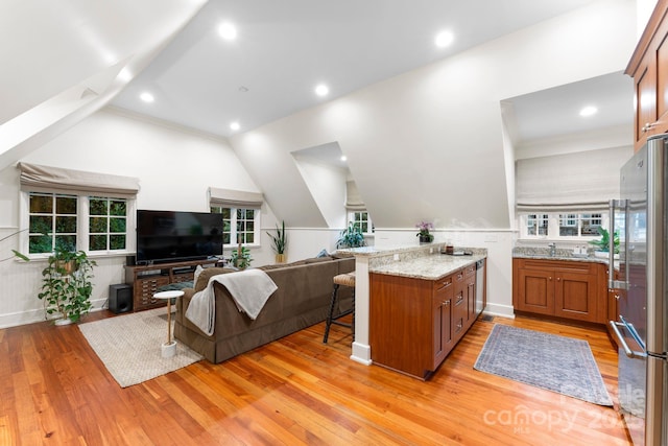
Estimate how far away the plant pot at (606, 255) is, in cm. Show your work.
Edges: (594, 254), (620, 257)
Physical span ≈ 34.4 cm
Span in the image = √((620 - 594)² + (257 - 254)²) = 26 px
Focal length ≈ 280 px
Depth = focal length × physical span / span in the image = 280 × 34.4 / 26 = 370.5 cm
